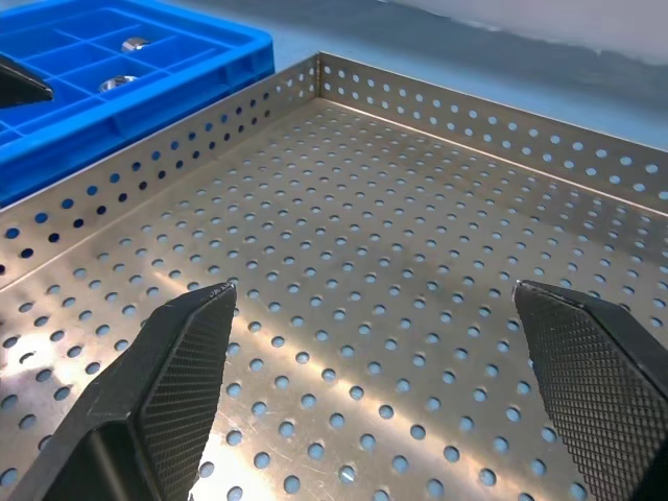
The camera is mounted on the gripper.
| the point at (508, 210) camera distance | 29.4 cm |
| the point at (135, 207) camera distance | 29.4 cm |
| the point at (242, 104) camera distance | 33.6 cm |
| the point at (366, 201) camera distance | 29.8 cm |
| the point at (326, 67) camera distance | 38.7 cm |
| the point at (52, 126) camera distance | 25.2 cm |
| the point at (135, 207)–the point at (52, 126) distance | 7.0 cm |
